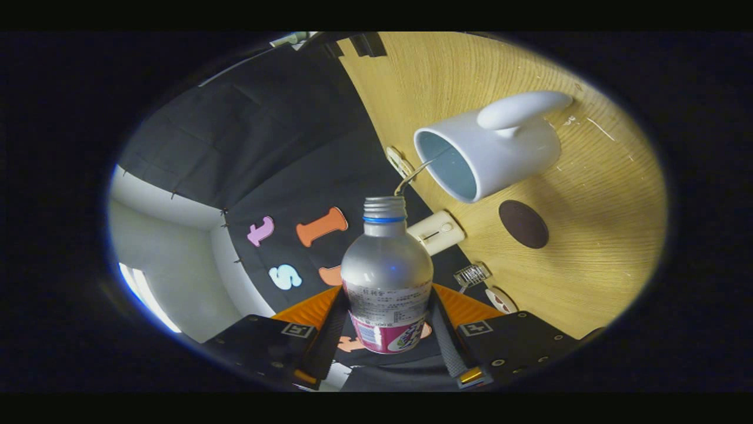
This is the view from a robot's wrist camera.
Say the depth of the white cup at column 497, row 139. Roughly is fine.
3 in
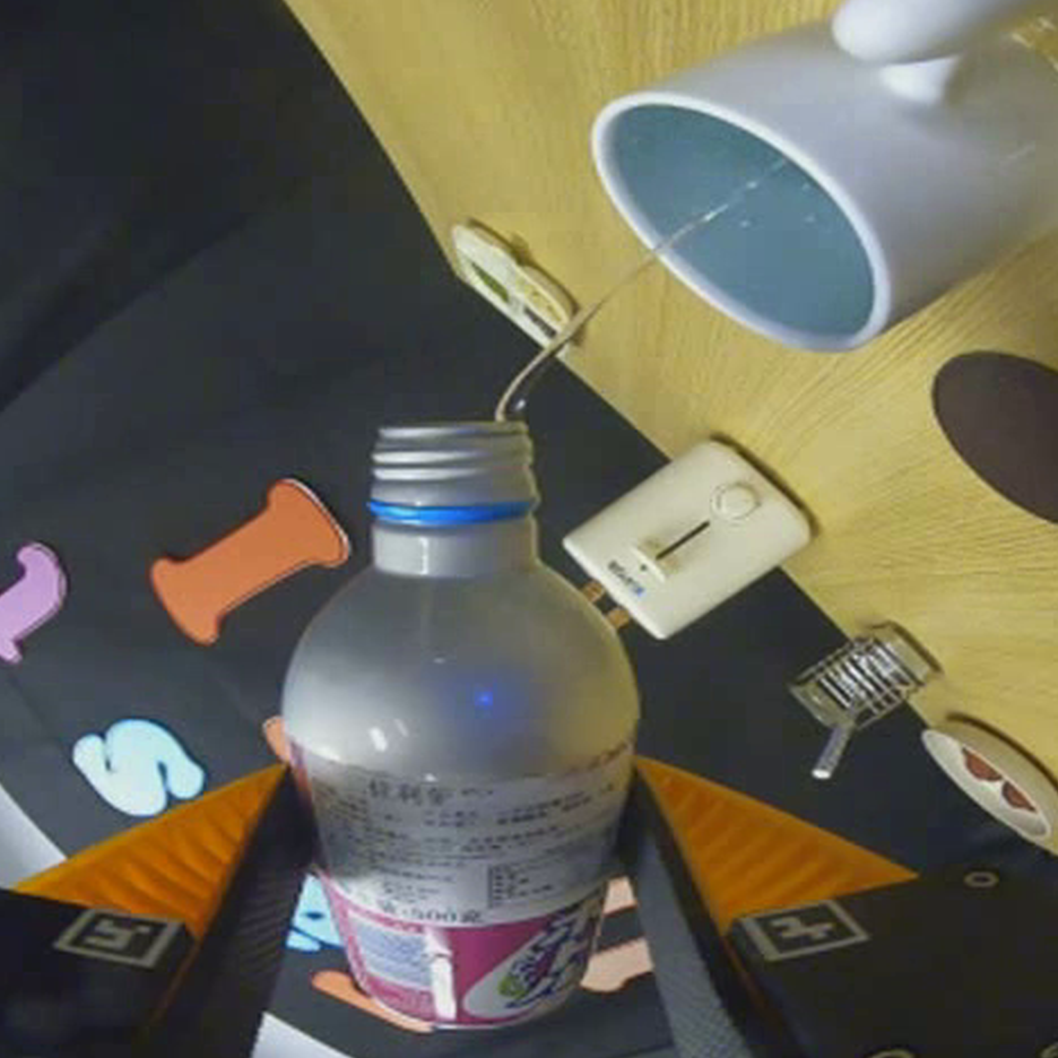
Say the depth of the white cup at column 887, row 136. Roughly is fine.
3 in
